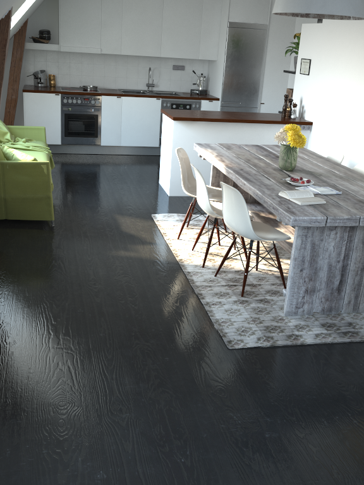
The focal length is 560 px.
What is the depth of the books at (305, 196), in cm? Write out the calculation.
Edges: (278, 193), (325, 202)
Physical size ≈ 31.8 cm
Size in pixels = √((325 − 278)² + (202 − 193)²) = 48 px
Distance from the camera = focal length × physical size / size in pixels = 560 × 31.8 / 48 = 371.0 cm
